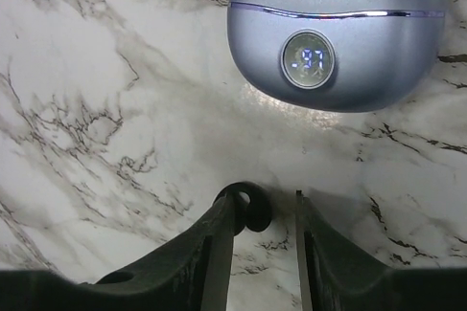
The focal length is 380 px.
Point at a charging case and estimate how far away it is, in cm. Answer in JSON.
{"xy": [338, 15], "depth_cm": 9.6}
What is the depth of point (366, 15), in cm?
9.3
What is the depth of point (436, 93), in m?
0.116
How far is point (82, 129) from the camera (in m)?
0.206
